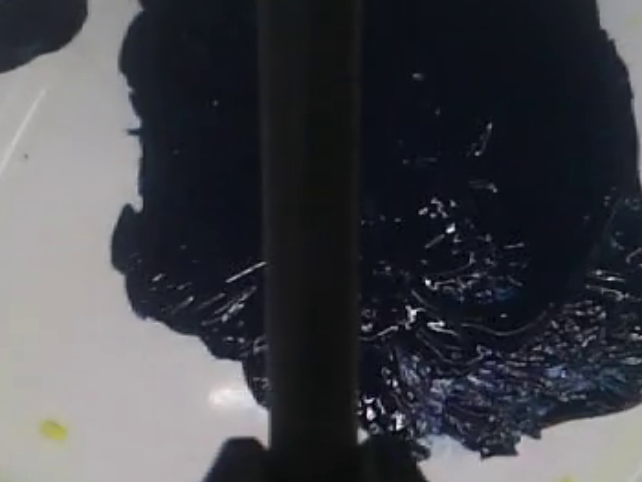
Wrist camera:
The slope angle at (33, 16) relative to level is 32 deg.
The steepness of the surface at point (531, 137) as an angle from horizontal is 0 deg.
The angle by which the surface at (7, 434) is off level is 0 deg.
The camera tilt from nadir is 13 deg.
